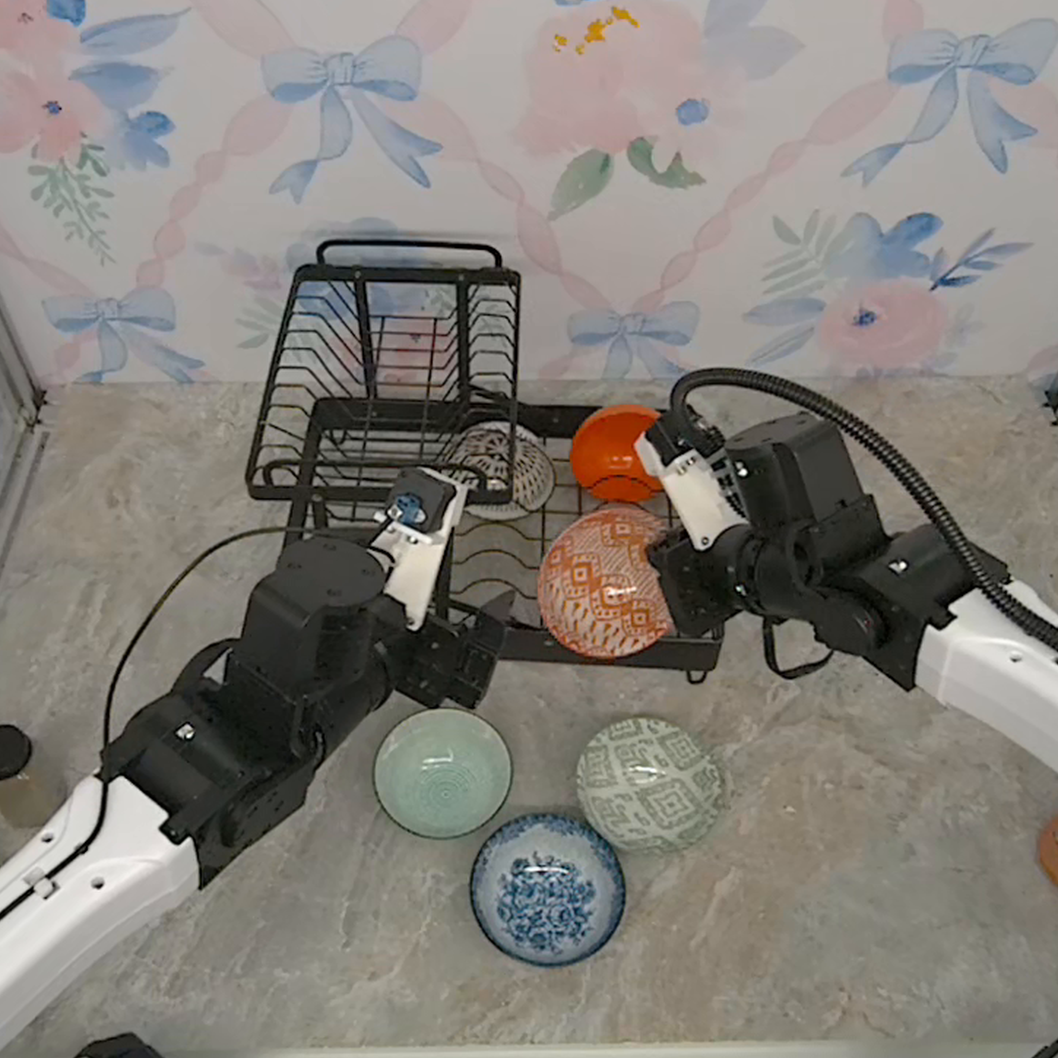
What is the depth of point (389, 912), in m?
0.87
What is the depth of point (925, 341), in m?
1.23
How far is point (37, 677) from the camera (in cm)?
100.1
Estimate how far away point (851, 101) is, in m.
1.00
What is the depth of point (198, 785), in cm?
52.0
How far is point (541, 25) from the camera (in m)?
0.95
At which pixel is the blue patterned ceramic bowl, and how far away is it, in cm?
(548, 889), 87.1 cm
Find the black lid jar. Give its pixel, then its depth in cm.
(3, 754), 84.6 cm
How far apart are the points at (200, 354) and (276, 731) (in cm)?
75.9
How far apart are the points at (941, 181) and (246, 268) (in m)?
0.70
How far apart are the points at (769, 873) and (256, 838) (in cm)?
50.7
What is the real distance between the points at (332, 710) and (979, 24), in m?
0.82
